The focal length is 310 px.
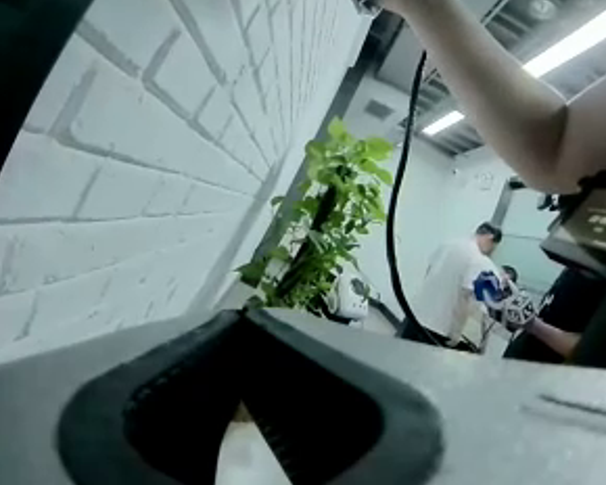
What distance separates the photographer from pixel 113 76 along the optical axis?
165 millimetres

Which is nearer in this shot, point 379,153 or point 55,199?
point 55,199

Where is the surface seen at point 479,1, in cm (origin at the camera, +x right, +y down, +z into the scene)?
(147.5, -175.2, 189.5)

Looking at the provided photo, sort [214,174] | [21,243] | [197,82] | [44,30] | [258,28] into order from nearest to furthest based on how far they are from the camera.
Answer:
[44,30] → [21,243] → [197,82] → [258,28] → [214,174]

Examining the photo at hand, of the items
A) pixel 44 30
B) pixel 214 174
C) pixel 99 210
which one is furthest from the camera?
pixel 214 174

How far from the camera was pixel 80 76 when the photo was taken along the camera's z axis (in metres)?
0.138

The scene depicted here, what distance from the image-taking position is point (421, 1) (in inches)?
11.50

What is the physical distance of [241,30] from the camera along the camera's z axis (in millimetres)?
307

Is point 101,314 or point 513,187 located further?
point 513,187

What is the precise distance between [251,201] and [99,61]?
1.101 m

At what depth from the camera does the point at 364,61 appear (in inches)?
135.61

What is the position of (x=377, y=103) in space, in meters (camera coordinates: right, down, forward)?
(0.950, -1.641, 3.591)

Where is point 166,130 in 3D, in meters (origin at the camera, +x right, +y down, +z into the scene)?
(-0.136, -0.109, 0.280)

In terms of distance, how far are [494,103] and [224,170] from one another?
45.8 cm

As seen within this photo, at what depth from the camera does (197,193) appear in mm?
502

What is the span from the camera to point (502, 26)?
6.958ft

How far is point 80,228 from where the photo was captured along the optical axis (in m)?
0.228

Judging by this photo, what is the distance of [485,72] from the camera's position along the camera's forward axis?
1.005 feet

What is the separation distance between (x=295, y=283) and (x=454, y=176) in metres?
4.192

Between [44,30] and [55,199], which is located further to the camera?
[55,199]

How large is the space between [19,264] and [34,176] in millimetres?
74

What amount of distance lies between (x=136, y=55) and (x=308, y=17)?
0.530m

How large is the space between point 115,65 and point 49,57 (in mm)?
104
